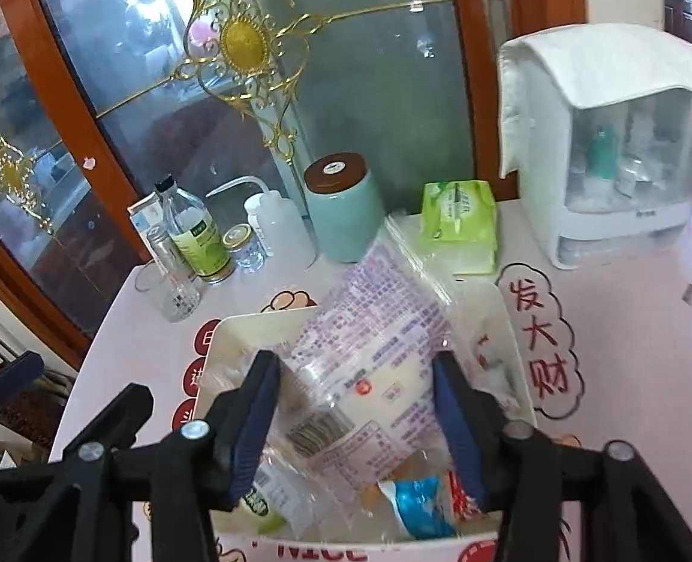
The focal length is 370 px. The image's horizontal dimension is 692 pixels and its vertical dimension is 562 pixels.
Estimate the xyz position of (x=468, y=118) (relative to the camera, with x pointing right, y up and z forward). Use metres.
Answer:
(0.188, 0.248, 0.503)

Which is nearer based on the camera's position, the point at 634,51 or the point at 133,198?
the point at 634,51

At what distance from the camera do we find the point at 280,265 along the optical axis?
0.581m

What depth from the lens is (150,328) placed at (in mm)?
573

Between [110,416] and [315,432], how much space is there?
0.084m

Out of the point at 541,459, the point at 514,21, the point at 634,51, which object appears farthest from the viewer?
the point at 514,21

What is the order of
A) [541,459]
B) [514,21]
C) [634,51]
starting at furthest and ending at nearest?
[514,21] → [634,51] → [541,459]

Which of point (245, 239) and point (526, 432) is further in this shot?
point (245, 239)

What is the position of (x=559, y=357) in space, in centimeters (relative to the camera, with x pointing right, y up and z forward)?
(24.1, -9.0, 36.0)

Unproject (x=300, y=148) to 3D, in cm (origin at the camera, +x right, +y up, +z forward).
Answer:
(-7.3, 20.8, 54.9)

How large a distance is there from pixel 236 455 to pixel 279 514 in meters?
0.311

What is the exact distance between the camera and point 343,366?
116mm

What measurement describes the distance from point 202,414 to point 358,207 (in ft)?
1.058

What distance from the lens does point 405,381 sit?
11.3 centimetres

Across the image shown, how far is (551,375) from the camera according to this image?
13.76 inches

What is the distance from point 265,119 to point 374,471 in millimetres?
513

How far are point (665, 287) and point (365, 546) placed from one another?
479 mm

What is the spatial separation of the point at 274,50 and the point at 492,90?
31.4cm

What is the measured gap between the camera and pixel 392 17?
39.2cm

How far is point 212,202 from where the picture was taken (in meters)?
0.610

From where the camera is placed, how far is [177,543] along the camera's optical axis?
0.046 m

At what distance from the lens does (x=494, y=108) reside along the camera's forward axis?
462 mm

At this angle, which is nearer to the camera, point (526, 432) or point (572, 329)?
point (526, 432)
